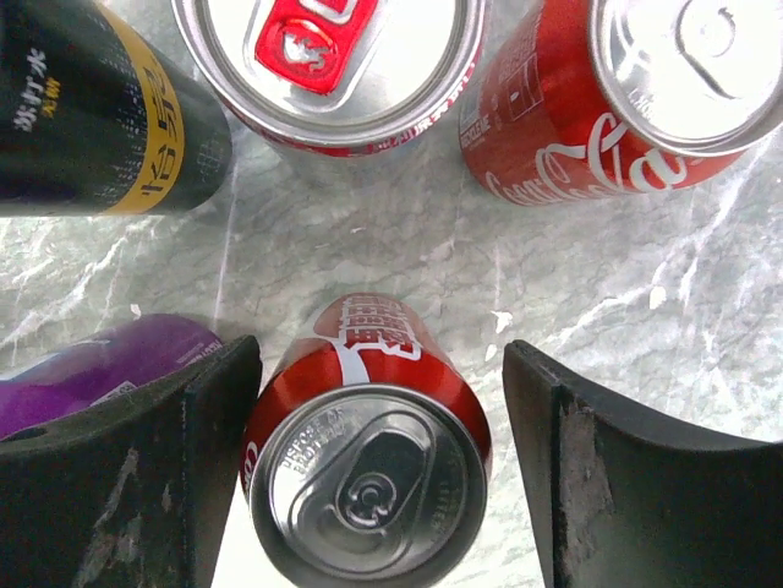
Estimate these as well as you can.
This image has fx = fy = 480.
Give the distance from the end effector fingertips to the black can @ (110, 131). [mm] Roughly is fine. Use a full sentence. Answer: The Euclidean distance from the gripper fingertips to the black can @ (110, 131) is 91 millimeters.
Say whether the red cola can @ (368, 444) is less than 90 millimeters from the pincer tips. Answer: yep
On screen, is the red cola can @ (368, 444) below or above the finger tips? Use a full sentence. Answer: In the photo, the red cola can @ (368, 444) is below the finger tips.
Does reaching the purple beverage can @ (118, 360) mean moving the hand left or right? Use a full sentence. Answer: To center on the purple beverage can @ (118, 360), the arm must translate left.
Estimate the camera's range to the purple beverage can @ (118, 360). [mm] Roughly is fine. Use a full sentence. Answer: The purple beverage can @ (118, 360) is at a depth of 146 millimeters.
